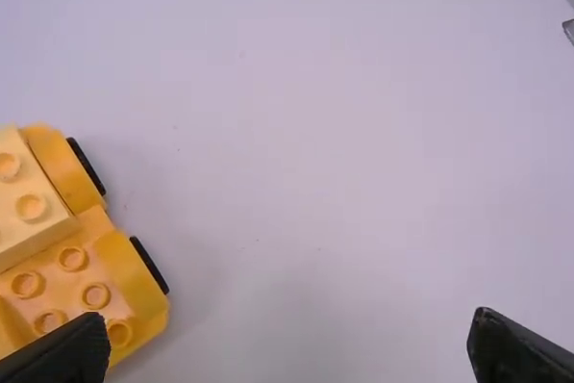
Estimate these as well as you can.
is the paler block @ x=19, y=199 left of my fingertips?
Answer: Yes.
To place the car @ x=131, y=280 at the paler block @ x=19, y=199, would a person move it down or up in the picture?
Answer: Up.
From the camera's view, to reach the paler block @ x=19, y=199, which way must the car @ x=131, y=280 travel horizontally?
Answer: Left.
